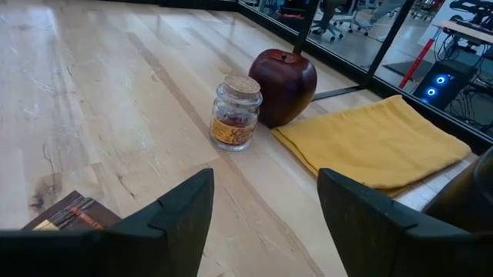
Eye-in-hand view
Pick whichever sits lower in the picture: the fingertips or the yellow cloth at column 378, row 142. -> the fingertips
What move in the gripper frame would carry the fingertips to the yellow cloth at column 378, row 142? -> right by 13.8 centimetres, then down by 4.9 centimetres, then forward by 16.5 centimetres
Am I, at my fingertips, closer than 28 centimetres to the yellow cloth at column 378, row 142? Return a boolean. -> true
